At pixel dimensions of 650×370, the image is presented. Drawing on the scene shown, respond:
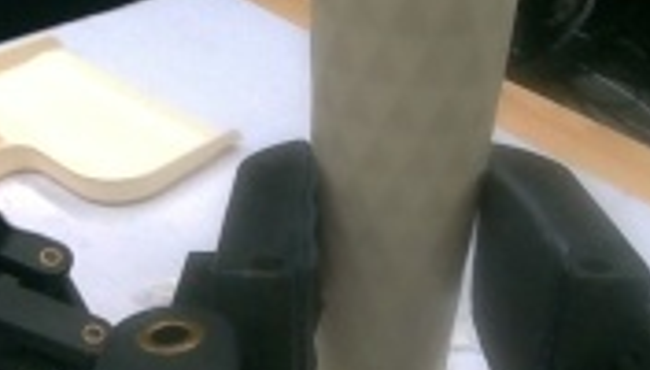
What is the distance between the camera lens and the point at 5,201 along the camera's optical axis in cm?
42.9

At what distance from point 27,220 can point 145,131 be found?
10.0cm

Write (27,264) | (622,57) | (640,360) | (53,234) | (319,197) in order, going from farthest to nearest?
1. (622,57)
2. (53,234)
3. (27,264)
4. (319,197)
5. (640,360)

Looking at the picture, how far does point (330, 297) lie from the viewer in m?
0.11

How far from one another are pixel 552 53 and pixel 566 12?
0.340 feet

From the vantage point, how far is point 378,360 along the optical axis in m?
0.11

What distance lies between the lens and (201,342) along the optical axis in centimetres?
7.3

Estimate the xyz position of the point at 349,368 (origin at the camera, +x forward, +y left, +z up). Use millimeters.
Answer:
(113, -3, -26)

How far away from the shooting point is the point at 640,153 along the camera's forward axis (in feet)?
1.83

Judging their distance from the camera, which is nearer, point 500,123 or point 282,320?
point 282,320

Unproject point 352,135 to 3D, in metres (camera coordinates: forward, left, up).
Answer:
(0.090, -0.003, 0.006)

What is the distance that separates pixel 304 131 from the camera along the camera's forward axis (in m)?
0.52

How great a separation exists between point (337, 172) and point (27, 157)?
38.6 cm

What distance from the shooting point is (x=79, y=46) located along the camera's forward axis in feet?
1.88

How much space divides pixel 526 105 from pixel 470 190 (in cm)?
52.2

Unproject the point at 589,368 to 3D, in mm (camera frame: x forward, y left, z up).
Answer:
(78, -26, -18)

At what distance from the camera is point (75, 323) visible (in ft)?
0.60

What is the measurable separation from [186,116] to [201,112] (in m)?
0.01

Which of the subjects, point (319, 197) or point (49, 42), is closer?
point (319, 197)

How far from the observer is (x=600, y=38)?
195.0 cm

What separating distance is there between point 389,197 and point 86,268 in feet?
1.08

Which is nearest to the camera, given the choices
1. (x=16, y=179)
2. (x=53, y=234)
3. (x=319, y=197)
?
(x=319, y=197)
